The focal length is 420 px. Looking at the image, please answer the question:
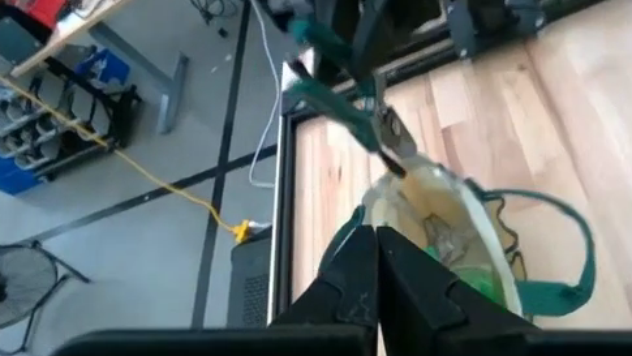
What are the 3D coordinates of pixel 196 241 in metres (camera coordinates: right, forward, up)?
(-0.576, 2.070, -0.308)

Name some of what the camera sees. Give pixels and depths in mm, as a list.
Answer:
- green-handled shears (340, 111): 226 mm

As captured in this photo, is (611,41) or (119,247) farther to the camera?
(119,247)

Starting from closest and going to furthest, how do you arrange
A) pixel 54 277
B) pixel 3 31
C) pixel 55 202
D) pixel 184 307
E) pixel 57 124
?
pixel 184 307
pixel 3 31
pixel 54 277
pixel 57 124
pixel 55 202

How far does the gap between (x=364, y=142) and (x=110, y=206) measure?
2.708m

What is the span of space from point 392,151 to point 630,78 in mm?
383

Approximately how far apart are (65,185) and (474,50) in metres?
3.182

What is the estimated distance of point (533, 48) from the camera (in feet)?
1.878

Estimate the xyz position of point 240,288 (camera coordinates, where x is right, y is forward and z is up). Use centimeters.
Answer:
(-15.0, 85.1, -22.1)

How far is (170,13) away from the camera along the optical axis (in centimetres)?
354.4

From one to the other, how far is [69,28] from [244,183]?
1.127m

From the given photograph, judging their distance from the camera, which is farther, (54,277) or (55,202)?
(55,202)

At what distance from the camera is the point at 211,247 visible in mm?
1992

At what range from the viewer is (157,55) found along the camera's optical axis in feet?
10.913

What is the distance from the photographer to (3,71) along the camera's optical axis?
2.284m

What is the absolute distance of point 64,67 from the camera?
2631 mm

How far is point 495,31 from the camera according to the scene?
59.7 centimetres

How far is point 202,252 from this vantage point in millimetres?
2005
